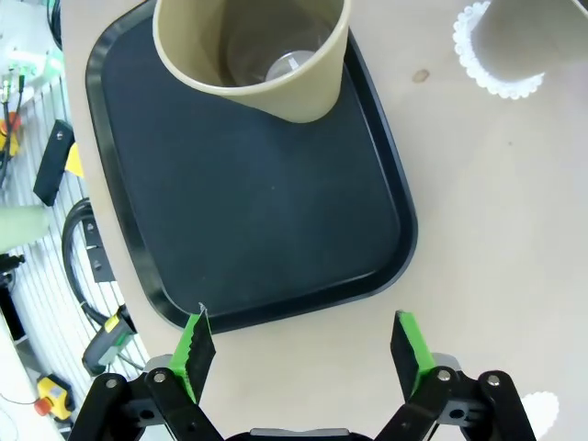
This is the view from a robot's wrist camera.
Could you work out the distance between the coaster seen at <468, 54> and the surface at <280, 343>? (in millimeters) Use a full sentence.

The distance of the coaster seen at <468, 54> from the surface at <280, 343> is about 315 mm.

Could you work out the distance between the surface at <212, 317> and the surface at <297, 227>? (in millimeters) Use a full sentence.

The distance of the surface at <212, 317> from the surface at <297, 227> is about 122 mm.

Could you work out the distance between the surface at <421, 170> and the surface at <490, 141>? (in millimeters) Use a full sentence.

The distance of the surface at <421, 170> from the surface at <490, 141> is about 70 mm.

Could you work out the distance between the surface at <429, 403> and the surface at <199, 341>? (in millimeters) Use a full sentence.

The distance of the surface at <429, 403> from the surface at <199, 341> is about 86 mm.

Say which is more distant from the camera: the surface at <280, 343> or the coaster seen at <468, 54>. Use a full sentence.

Ranking the surface at <280, 343> and the coaster seen at <468, 54> by depth, the farther comes out as the surface at <280, 343>.

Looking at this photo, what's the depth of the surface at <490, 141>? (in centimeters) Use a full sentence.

Looking through the camera, the surface at <490, 141> is about 24.4 cm away.

